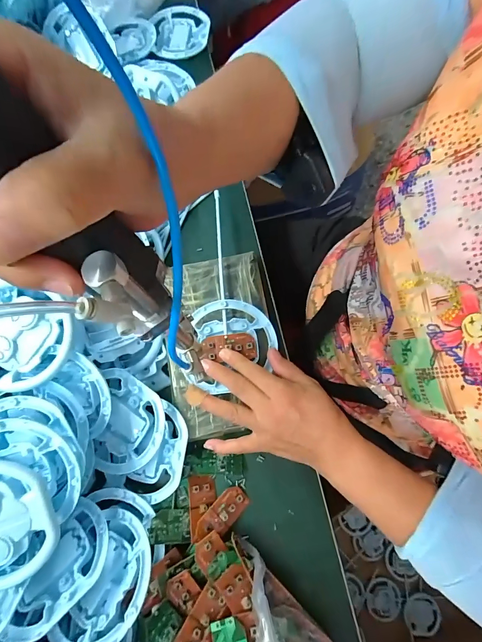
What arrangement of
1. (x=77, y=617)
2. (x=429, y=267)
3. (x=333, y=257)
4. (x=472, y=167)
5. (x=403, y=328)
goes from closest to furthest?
(x=472, y=167)
(x=429, y=267)
(x=403, y=328)
(x=77, y=617)
(x=333, y=257)

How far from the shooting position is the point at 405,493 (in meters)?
0.287

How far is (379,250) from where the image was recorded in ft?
0.814

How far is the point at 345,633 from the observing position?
326mm

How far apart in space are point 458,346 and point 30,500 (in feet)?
1.100

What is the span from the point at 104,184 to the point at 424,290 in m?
0.198

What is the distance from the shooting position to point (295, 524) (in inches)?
13.71

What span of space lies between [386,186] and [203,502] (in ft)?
1.115

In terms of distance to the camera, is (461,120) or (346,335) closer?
(461,120)

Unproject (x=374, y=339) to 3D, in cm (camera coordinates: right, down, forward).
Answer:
(12.8, 1.8, 31.5)

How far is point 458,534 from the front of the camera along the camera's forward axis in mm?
260

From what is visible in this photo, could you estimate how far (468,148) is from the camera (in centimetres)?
18.4

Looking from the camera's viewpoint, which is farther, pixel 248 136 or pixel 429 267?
pixel 429 267

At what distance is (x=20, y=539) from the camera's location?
0.875 feet

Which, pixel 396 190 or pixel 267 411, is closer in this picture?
pixel 396 190

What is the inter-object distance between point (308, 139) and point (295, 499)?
1.119ft

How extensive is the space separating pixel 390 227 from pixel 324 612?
371mm

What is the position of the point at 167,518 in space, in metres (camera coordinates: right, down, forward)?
(-0.073, 0.196, 0.327)

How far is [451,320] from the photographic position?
0.201 metres

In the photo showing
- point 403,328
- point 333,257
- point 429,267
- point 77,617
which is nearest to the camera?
point 429,267

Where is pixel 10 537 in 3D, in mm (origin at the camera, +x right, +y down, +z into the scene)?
(-184, 173, 263)

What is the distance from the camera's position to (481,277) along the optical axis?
0.612 ft

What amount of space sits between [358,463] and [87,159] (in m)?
0.314
